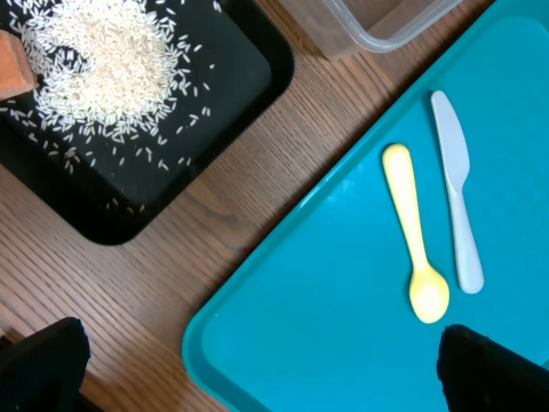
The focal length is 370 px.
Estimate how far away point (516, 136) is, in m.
0.303
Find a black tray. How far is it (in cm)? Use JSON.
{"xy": [109, 198], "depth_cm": 28.2}
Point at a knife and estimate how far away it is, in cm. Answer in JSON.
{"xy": [452, 142], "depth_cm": 29.5}
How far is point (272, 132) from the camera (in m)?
0.286
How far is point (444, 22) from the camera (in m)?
0.282
